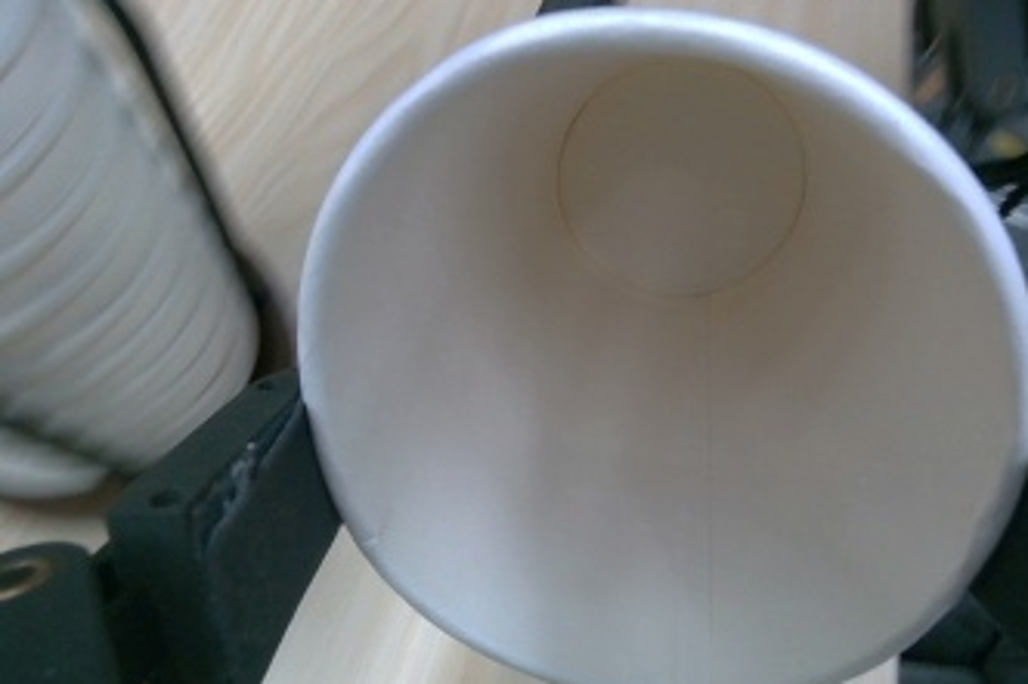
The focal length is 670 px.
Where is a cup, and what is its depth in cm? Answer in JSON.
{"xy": [661, 363], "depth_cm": 13.8}
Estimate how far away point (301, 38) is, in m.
0.30
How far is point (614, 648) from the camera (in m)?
0.09
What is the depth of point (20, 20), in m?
0.10
